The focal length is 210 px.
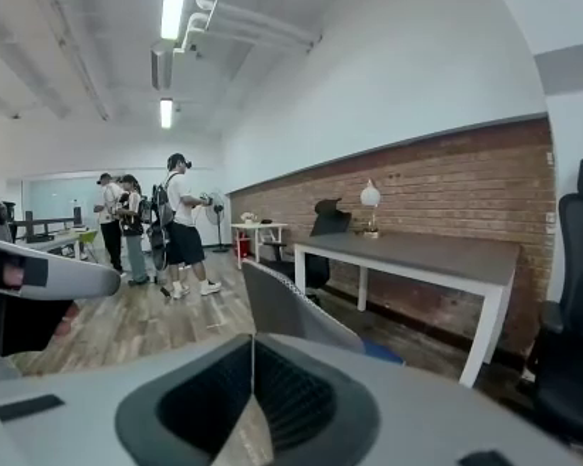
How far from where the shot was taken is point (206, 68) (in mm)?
2505

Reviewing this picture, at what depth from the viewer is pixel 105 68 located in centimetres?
199.3

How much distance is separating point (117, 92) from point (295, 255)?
4.33 meters

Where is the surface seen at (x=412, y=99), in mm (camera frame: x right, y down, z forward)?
(844, -883, 1246)

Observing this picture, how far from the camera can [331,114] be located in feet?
6.17

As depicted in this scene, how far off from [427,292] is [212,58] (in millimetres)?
3617

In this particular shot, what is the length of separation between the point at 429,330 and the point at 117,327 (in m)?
2.48

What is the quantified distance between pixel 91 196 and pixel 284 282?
5.47 meters

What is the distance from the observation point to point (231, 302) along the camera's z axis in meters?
2.07

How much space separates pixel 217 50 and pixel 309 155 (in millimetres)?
1935

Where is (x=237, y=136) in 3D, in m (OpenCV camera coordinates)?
(-1.039, -1.948, 3.953)

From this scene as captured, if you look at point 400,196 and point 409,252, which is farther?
point 400,196

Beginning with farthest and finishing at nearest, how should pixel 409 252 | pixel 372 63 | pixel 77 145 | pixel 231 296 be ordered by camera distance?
pixel 77 145
pixel 231 296
pixel 372 63
pixel 409 252

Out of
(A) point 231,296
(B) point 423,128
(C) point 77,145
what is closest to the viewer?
(B) point 423,128

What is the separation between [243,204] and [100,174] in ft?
11.26

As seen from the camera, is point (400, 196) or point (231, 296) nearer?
point (400, 196)

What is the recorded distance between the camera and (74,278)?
0.09 m

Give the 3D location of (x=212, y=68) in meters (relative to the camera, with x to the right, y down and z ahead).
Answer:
(-1.085, -2.446, 2.520)

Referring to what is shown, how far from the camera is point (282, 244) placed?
6.759 ft

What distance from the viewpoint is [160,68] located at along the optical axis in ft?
6.11

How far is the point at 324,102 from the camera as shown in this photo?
1.93 m

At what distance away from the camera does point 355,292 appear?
2.05 m
